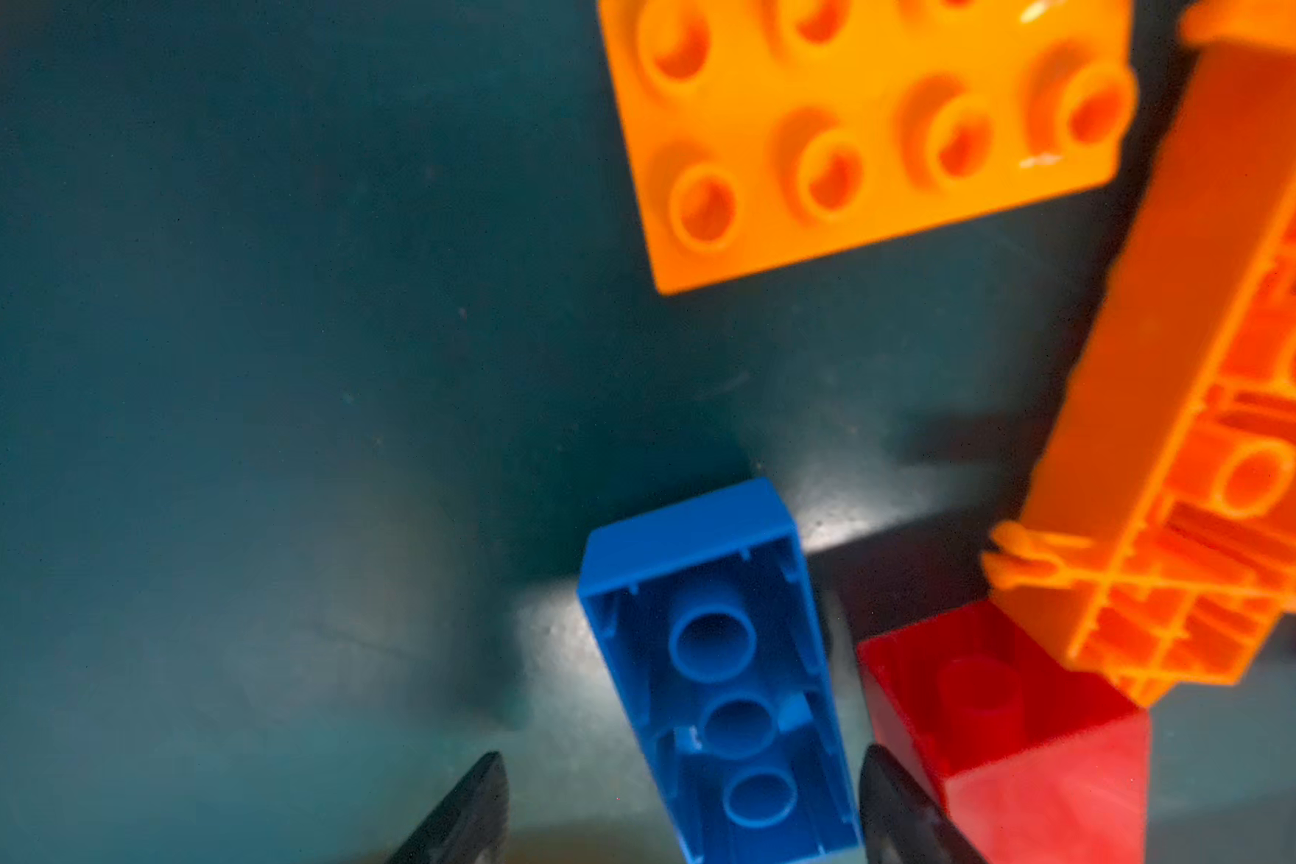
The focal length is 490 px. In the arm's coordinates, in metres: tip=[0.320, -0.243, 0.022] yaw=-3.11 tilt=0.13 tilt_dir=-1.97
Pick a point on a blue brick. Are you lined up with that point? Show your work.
Blue brick: at (693, 581)
Where the gripper would land: (677, 767)
Error right in the picture ≈ 0.003 m
Error up in the picture ≈ 0.038 m
Picture right, in the arm's axes = (cos(yaw), sin(yaw)) = (cos(-3.11), sin(-3.11)) = (-1.000, -0.032)
Picture up, in the arm's axes = (-sin(yaw), cos(yaw)) = (0.032, -1.000)
Move = error right × picture right + error up × picture up = 0.003 × (-1.000, -0.032) + 0.038 × (0.032, -1.000) = (-0.002, -0.038) m
New position = tip + move = (0.320, -0.243) + (-0.002, -0.038) = (0.318, -0.281) m
Length of the move = √((-0.002)² + (-0.038)²) = 0.038 m
Lined up (within 0.02 m)? 0.038 ≥ 0.02, so no
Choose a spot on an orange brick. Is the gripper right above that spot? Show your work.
Orange brick: at (825, 127)
Where the gripper would land: (677, 767)
Error right in the picture ≈ 0.020 m
Error up in the picture ≈ 0.098 m
Picture right, in the arm's axes = (cos(yaw), sin(yaw)) = (cos(-3.11), sin(-3.11)) = (-1.000, -0.032)
Picture up, in the arm's axes = (-sin(yaw), cos(yaw)) = (0.032, -1.000)
Move = error right × picture right + error up × picture up = 0.020 × (-1.000, -0.032) + 0.098 × (0.032, -1.000) = (-0.017, -0.099) m
New position = tip + move = (0.320, -0.243) + (-0.017, -0.099) = (0.303, -0.342) m
Length of the move = √((-0.017)² + (-0.099)²) = 0.100 m
Lined up (within 0.02 m)? 0.100 ≥ 0.02, so no
